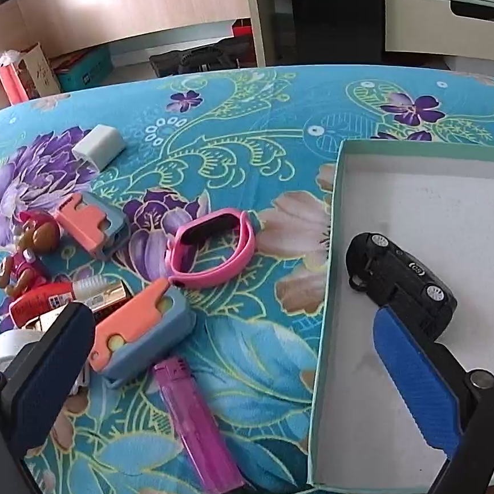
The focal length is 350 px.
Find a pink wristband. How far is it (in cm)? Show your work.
Location: (193, 234)
Endpoints: (167, 267), (254, 232)
Size in pixels = sqrt((254 - 167)^2 + (267 - 232)^2) = 94 px
Physical size ≈ 6.1 cm
Distance = focal length * physical size / size in pixels = 350 * 6.1 / 94 = 22.7 cm
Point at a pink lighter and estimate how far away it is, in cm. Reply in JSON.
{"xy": [193, 419], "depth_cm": 15.1}
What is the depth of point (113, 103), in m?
0.42
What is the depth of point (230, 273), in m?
0.22
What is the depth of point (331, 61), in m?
1.18
